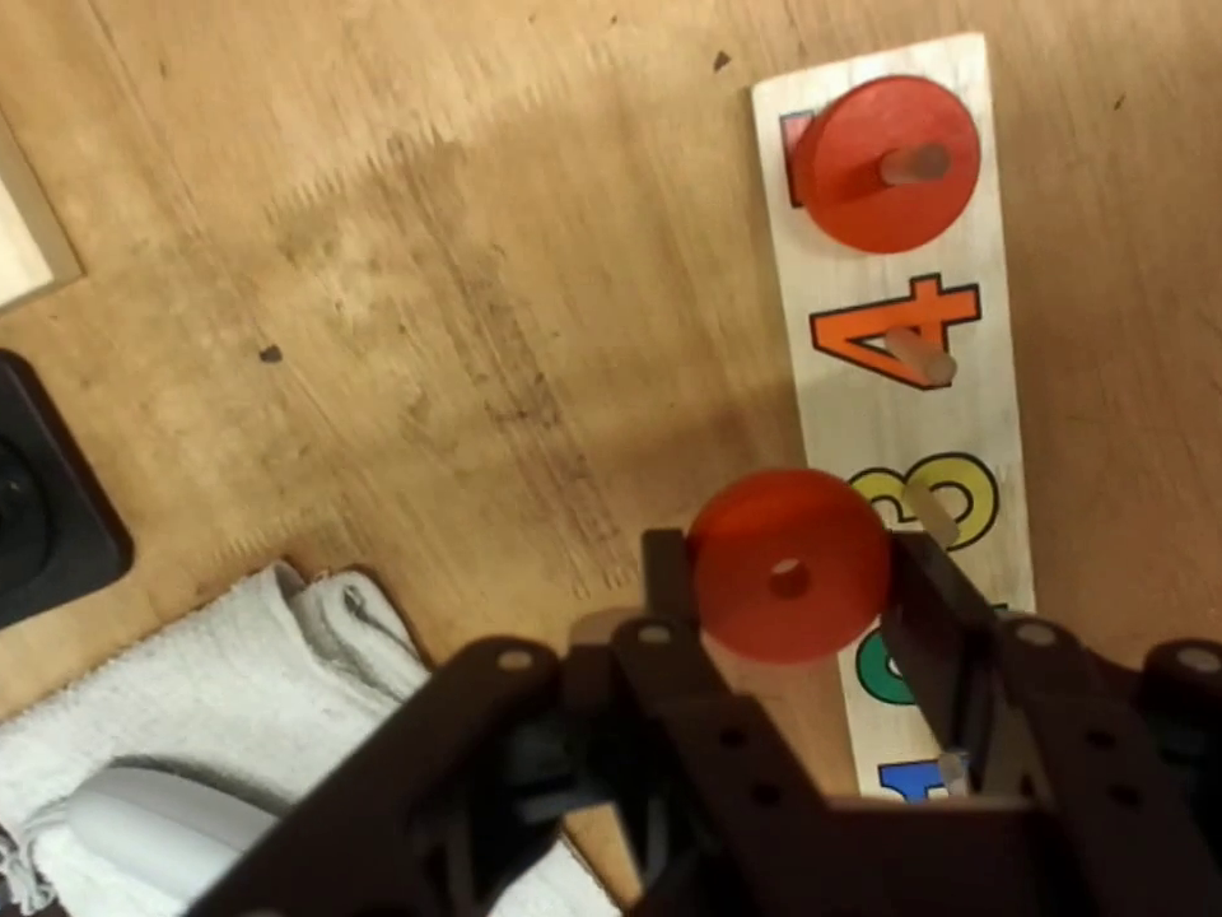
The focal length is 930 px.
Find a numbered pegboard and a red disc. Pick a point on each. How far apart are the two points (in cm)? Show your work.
Numbered pegboard: at (899, 420), depth ≈ 24.9 cm
Red disc: at (789, 530), depth ≈ 16.2 cm
Difference in the image plane ≈ 5.0 cm
Depth difference = 24.9 - 16.2 = 8.7 cm
Distance = √(difference in the image plane² + depth difference²) = √(5.0² + 8.7²) = 10.0 cm
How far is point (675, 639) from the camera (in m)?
0.124
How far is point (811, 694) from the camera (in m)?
0.275
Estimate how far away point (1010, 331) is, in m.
0.239
